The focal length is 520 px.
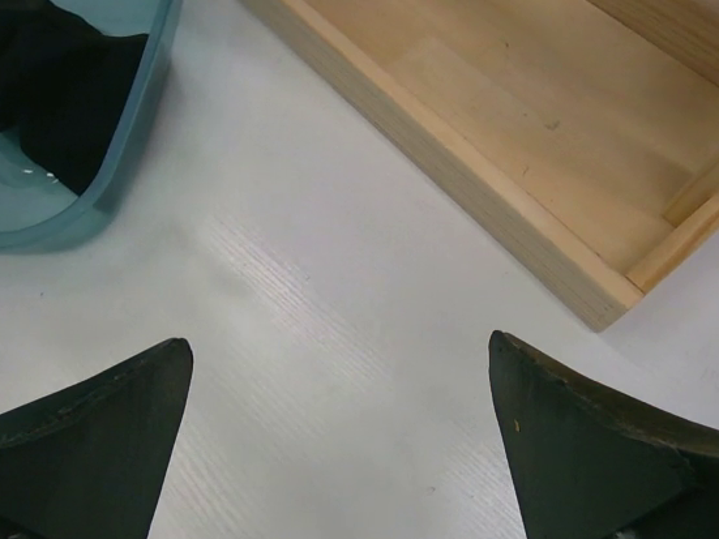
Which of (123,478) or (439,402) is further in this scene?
(439,402)

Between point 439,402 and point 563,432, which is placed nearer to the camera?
point 563,432

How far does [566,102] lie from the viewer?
41.4cm

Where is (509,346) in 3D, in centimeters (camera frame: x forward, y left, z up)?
(12.9, -3.8, -1.9)

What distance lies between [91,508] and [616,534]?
0.292 ft

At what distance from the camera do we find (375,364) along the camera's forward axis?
0.351 metres

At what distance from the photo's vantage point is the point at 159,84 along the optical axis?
1.456ft

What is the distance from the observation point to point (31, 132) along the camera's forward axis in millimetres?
400

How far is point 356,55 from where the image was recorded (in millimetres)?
391

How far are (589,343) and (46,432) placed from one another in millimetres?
333

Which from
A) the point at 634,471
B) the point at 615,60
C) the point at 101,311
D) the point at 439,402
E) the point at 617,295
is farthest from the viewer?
the point at 615,60

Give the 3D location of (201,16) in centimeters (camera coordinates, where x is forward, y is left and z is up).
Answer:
(49.7, 15.2, 24.4)

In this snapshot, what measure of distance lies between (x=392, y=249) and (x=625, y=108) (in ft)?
0.714

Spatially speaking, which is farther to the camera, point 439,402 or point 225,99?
point 225,99

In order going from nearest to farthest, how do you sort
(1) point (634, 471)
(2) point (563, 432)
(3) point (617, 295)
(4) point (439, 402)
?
(1) point (634, 471)
(2) point (563, 432)
(3) point (617, 295)
(4) point (439, 402)

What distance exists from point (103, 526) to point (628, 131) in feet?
1.397

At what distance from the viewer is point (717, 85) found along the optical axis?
1.329 feet

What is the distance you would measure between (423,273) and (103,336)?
240 mm

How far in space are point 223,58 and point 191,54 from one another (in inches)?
1.31

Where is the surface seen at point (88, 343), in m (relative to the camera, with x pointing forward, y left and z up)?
(0.376, 0.200, -0.055)

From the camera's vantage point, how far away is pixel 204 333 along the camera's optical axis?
37.1 cm

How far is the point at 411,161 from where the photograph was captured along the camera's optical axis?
16.18 inches

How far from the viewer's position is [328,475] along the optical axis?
32.5 cm
